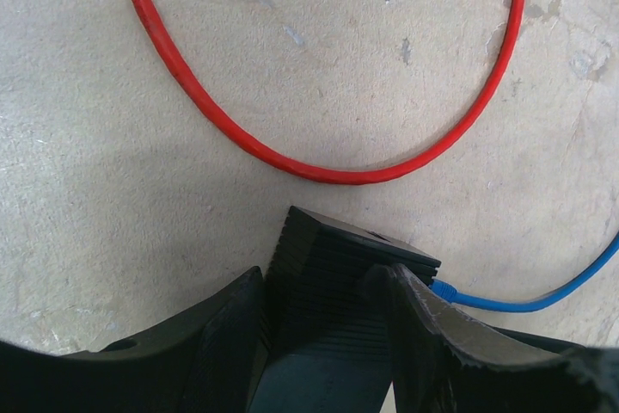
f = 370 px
Estimate the straight-line distance from the gripper tips to the switch near [340, 258]. Tell me briefly. -> Something like 1.2 centimetres.
